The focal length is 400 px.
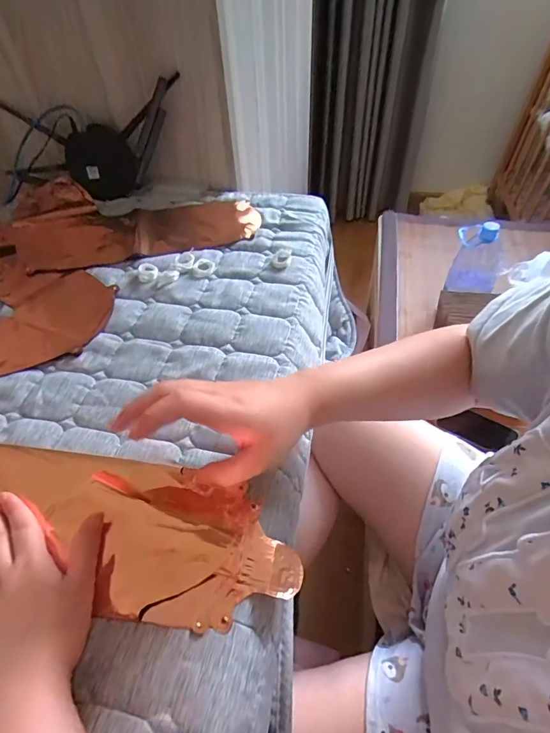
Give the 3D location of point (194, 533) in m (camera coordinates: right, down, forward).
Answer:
(-0.065, 0.135, 0.326)

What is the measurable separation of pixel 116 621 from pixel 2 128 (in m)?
0.786

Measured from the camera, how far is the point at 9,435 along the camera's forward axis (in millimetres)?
411

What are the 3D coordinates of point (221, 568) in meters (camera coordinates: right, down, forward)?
(-0.042, 0.159, 0.318)

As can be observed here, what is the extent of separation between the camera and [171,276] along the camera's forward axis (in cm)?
55.0

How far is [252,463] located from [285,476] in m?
0.087

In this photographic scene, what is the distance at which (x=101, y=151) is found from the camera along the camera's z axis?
65.9 cm

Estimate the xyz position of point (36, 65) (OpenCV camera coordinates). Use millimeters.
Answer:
(-363, -459, 616)

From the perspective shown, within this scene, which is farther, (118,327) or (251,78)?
(251,78)

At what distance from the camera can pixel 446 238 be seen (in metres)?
1.220

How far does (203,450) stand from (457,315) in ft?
1.998

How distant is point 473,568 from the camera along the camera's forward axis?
27.6 cm

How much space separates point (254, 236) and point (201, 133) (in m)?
0.192

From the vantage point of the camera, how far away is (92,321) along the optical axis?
1.686ft

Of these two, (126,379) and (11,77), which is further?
(11,77)

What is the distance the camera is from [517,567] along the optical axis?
241mm

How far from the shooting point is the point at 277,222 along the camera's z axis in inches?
25.11

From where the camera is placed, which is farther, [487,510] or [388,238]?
[388,238]

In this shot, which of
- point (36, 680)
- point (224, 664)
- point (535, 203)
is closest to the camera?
point (36, 680)

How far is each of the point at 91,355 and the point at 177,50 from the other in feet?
1.430

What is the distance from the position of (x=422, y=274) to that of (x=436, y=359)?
2.452 ft

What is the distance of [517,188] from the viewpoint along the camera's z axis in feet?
5.373

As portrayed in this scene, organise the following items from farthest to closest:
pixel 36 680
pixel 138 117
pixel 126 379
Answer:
pixel 138 117 > pixel 126 379 > pixel 36 680
